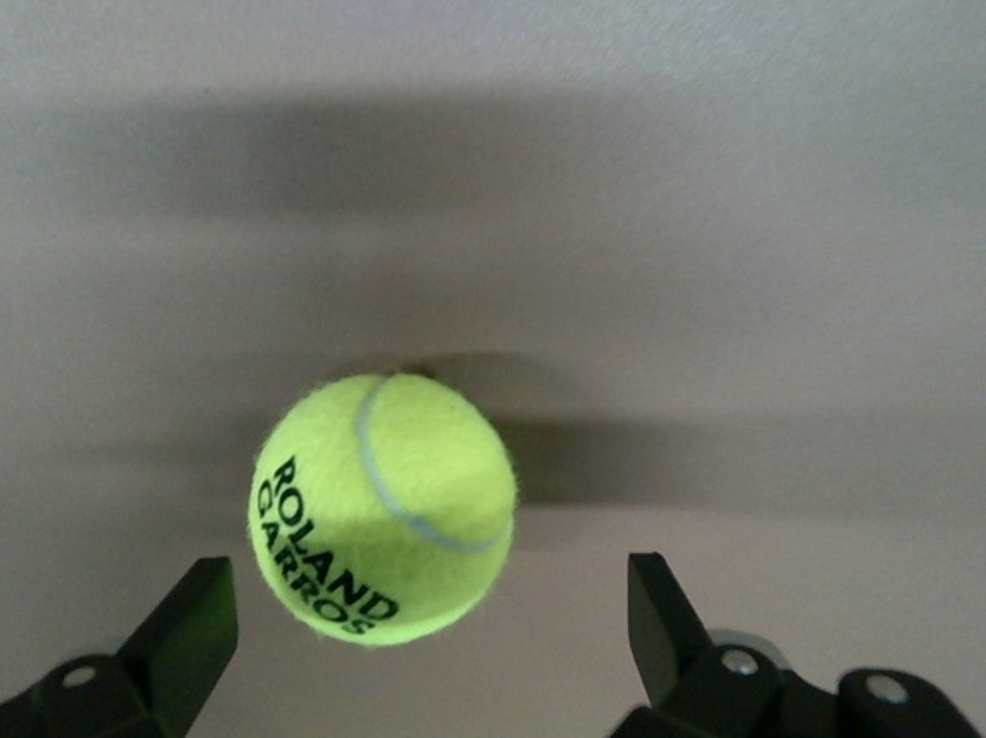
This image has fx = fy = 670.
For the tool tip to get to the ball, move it 0.009 m left, 0.024 m up and 0.012 m back.
